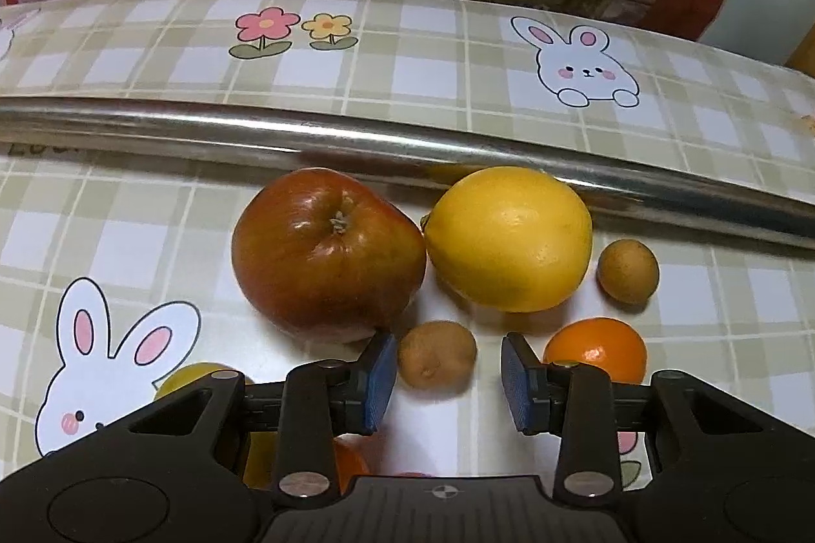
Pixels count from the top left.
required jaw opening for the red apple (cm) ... 6.3
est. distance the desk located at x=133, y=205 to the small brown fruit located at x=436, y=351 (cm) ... 15.5
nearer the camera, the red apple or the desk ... red apple
